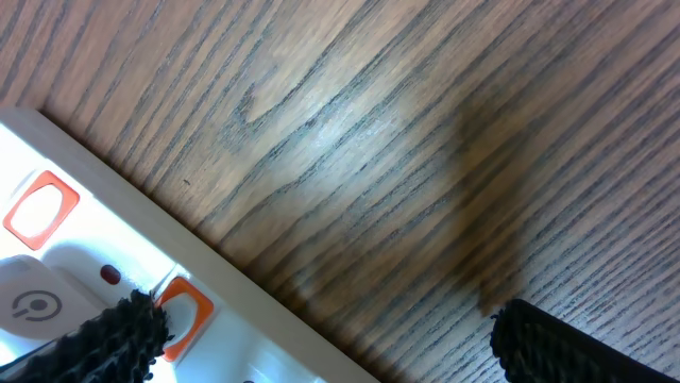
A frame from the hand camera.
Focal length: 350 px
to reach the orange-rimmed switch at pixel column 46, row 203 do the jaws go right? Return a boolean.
false
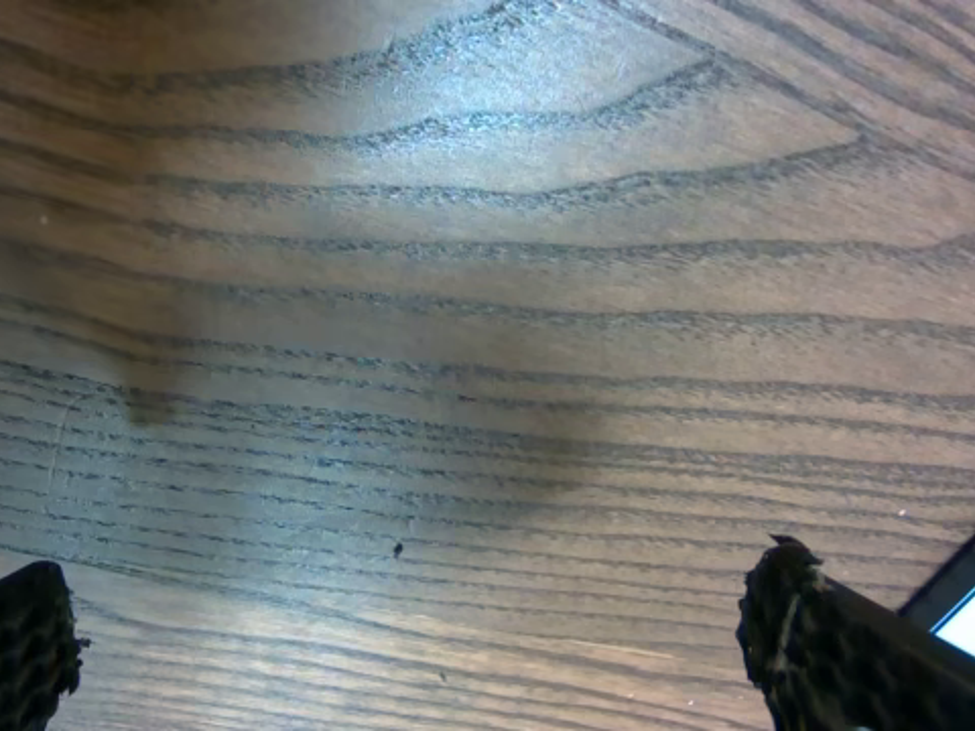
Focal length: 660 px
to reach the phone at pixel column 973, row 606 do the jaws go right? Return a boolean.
true
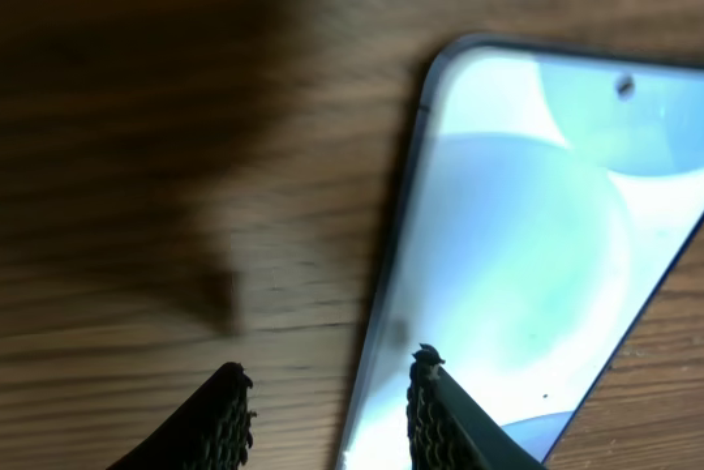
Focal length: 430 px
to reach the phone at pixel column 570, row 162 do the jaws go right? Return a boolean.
true
